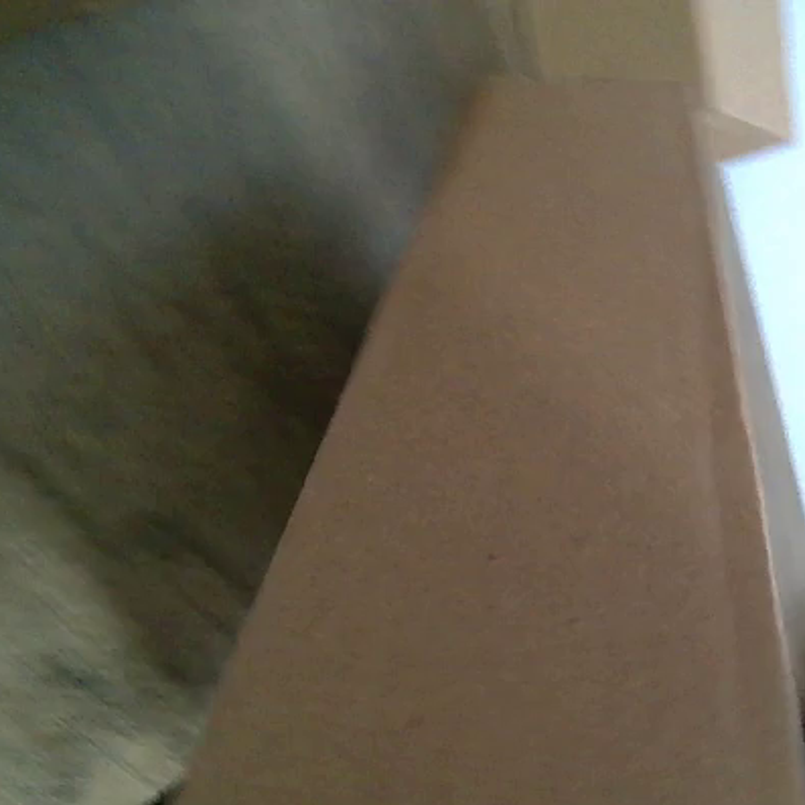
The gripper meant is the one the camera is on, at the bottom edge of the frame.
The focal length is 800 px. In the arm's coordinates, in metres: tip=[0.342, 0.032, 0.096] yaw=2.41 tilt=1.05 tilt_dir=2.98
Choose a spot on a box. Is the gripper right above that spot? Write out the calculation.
Box: at (503, 741)
Spot straight below the gripper: (107, 700)
Error right in the picture ≈ -0.025 m, after correcting for the viewing angle (in raw pixels, the point is right of the landing spot)
Error up in the picture ≈ 0.013 m, after correcting for the viewing angle (in raw pixels, the point is below the landing spot)
Picture right, in the arm's axes = (cos(yaw), sin(yaw)) = (cos(2.41), sin(2.41)) = (-0.744, 0.668)
Picture up, in the arm's axes = (-sin(yaw), cos(yaw)) = (-0.668, -0.744)
Move = error right · picture right + error up · picture up = -0.025 · (-0.744, 0.668) + 0.013 · (-0.668, -0.744) = (0.010, -0.026) m
Goal = tip + move = (0.342, 0.032) + (0.010, -0.026) = (0.352, 0.006) m
Distance to move = √(0.010² + (-0.026)²) = 0.028 m
Lined up (within 0.02 m)? 0.028 ≥ 0.02, so no
